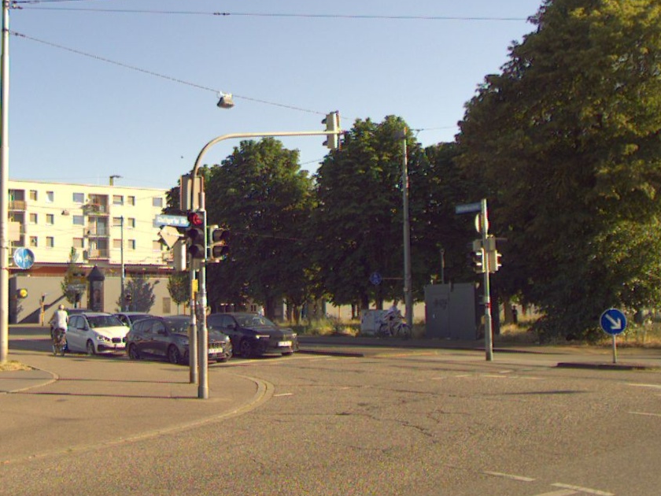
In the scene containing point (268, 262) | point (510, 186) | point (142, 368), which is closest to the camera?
point (142, 368)

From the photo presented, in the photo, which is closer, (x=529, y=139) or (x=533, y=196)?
(x=529, y=139)

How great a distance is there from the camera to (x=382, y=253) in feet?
174

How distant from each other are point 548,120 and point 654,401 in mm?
23468

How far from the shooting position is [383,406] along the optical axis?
11.7 meters

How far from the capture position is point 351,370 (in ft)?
57.0

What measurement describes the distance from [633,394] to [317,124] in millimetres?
9021

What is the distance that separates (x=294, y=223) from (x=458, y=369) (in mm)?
38740

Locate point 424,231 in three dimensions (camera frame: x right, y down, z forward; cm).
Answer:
(596, -102, 5357)

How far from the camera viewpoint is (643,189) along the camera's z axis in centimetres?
3367

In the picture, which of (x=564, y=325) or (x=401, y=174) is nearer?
(x=564, y=325)

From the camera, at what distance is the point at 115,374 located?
15.8 metres

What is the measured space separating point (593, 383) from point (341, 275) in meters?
39.0

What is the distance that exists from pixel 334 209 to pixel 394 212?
145 inches

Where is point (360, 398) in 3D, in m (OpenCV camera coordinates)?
(0.44, 2.30, 12.65)

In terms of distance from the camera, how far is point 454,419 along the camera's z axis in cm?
1020

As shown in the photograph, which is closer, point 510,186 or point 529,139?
point 529,139

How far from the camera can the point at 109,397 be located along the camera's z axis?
12305mm

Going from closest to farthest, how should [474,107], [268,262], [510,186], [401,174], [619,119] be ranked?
1. [619,119]
2. [474,107]
3. [510,186]
4. [401,174]
5. [268,262]

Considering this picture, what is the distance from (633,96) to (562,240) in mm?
6086

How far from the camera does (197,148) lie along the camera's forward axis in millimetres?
16514

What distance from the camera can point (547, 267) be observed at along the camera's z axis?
39.5 metres

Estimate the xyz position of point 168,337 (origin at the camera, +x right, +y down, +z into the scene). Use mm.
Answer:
(-4803, 2558, 22618)
